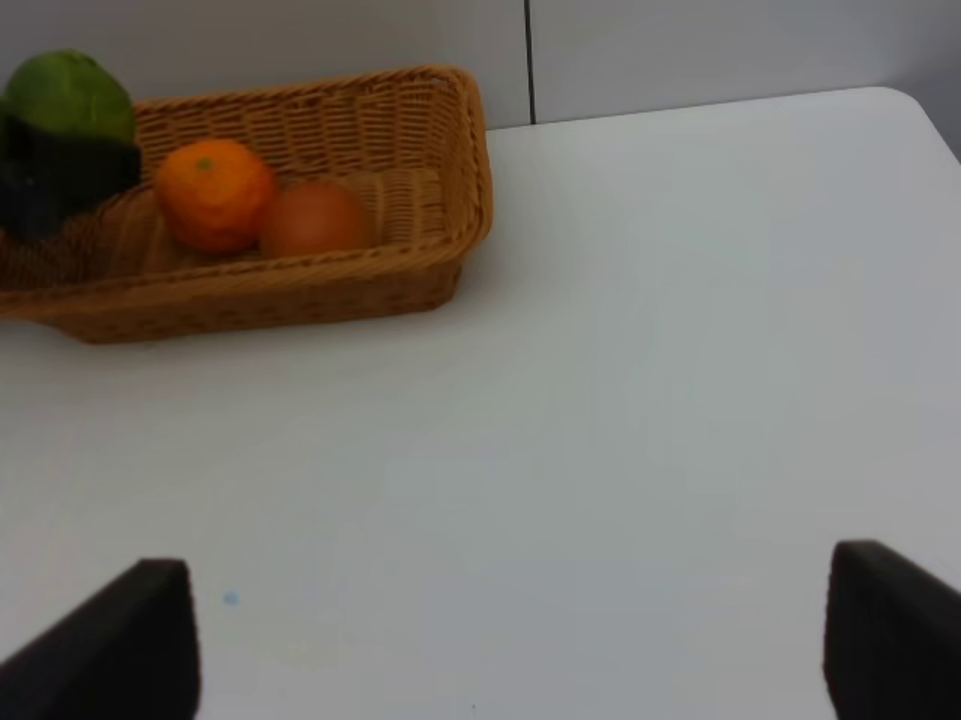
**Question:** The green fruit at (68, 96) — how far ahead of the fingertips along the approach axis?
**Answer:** I'd say 36.6 centimetres.

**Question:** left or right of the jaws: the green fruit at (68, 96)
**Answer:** Left.

